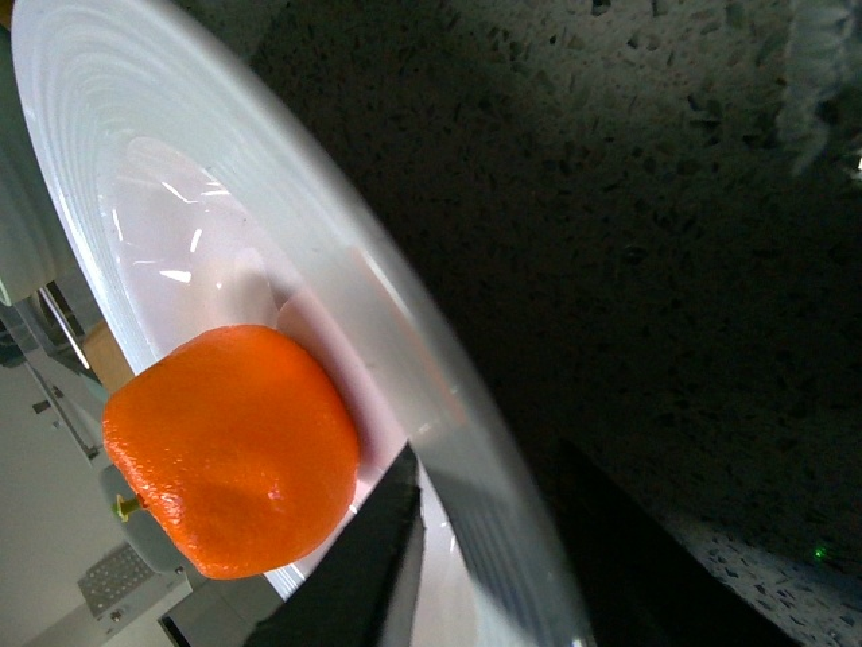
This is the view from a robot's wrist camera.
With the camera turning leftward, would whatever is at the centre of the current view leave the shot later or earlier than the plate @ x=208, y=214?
Earlier.
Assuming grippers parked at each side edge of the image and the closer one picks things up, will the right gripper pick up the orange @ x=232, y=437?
No.
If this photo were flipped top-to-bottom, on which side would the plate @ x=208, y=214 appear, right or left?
Left.
